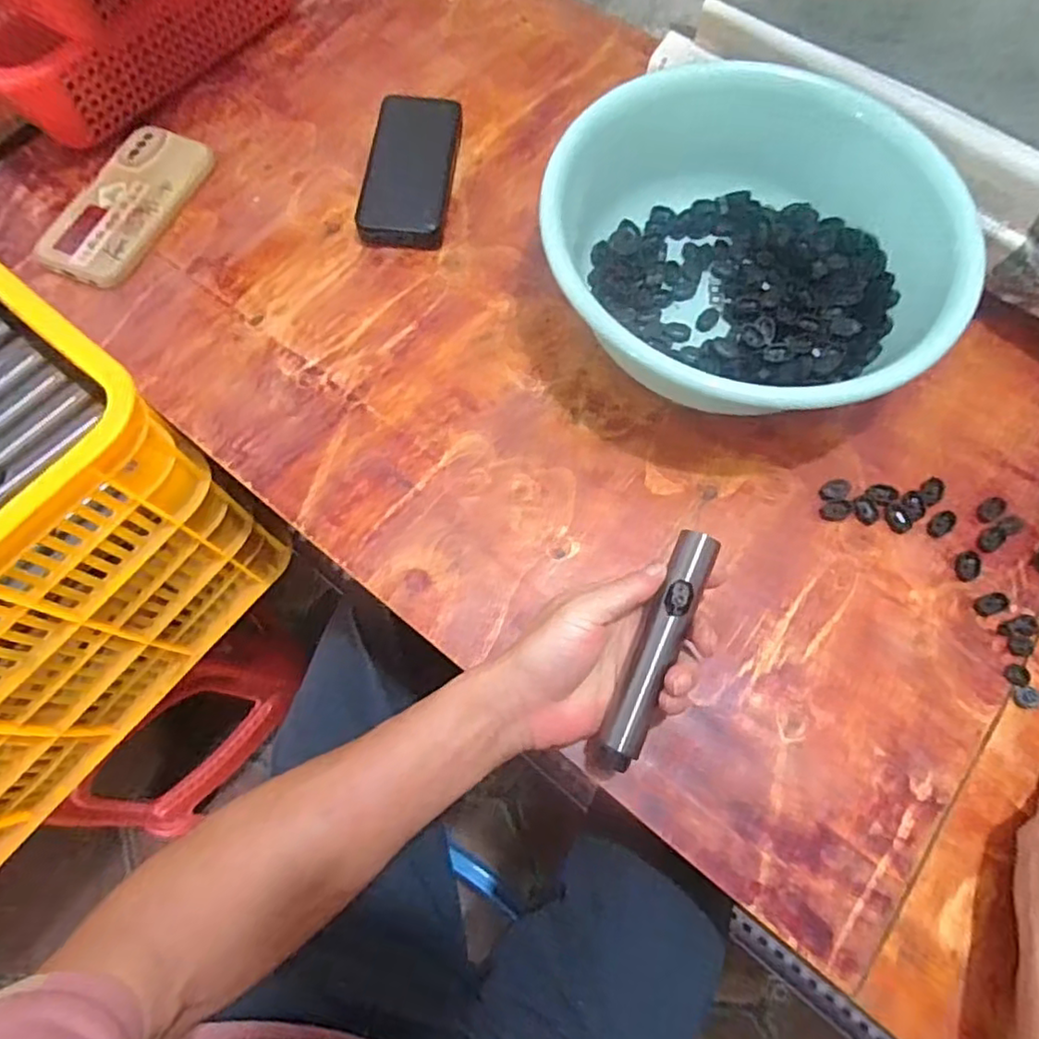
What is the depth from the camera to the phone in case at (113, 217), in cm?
54.9
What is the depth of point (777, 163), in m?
0.420
